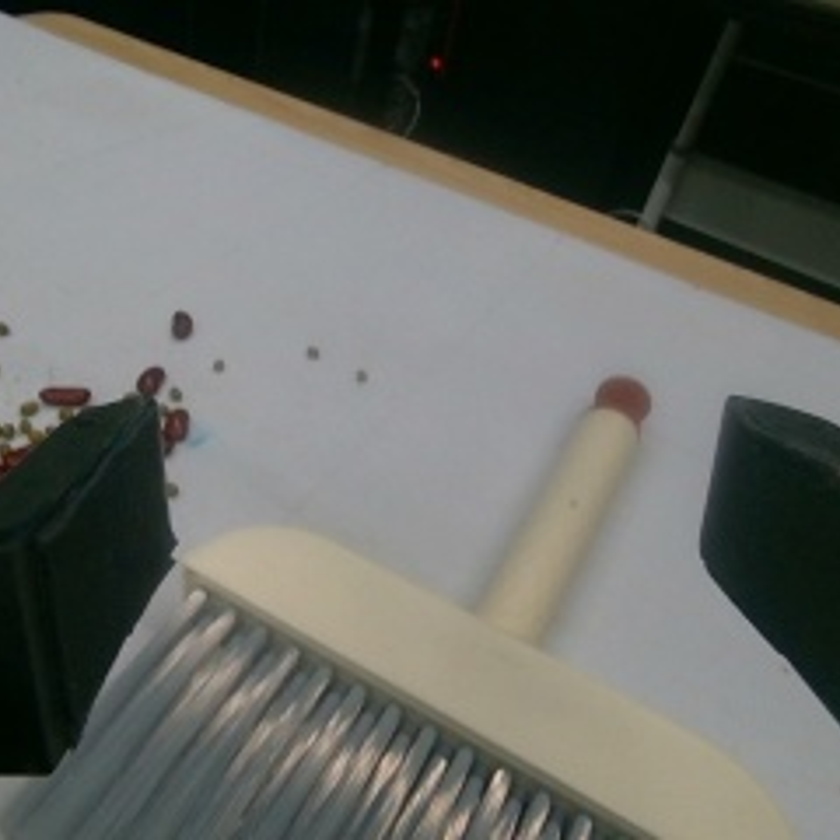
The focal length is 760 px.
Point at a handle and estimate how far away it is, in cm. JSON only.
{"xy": [519, 603], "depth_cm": 23.3}
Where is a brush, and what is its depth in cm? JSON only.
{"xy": [330, 708], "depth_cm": 19.7}
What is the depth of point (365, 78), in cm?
167.3
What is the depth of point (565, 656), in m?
0.223
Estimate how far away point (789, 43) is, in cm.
136.6
